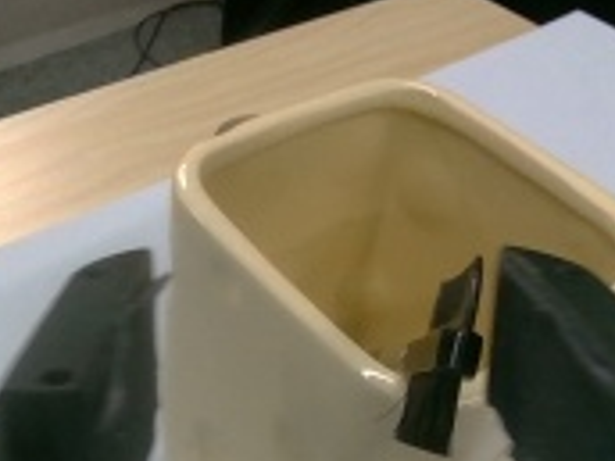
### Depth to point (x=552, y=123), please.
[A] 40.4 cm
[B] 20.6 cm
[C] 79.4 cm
[A]

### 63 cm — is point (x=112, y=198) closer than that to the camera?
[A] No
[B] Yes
[B]

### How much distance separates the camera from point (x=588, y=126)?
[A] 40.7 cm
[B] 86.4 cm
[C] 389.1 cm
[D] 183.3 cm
[A]

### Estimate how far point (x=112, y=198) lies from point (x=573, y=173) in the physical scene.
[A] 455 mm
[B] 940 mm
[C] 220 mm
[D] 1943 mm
[C]

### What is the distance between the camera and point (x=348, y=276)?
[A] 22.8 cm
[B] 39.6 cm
[A]

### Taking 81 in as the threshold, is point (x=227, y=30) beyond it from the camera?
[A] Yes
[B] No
[B]

